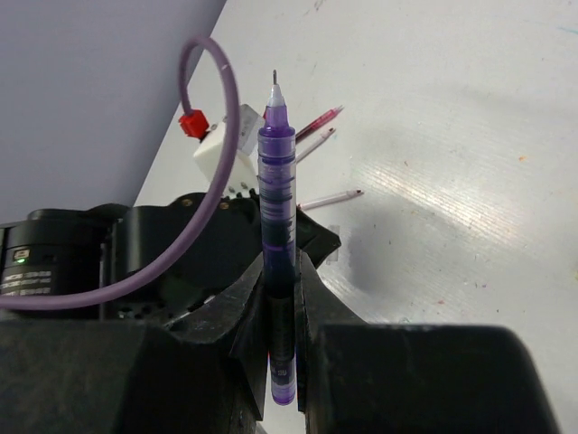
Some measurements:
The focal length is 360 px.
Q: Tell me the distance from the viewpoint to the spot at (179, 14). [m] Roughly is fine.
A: Close to 0.67 m.
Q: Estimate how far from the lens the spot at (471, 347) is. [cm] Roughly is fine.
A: Somewhere near 3 cm.
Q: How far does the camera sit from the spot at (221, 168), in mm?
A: It's about 172 mm away.
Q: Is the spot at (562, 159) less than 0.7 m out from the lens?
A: Yes
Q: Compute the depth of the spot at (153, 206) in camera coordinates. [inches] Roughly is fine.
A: It's roughly 7 in from the lens.
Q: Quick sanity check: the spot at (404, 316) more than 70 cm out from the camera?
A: No
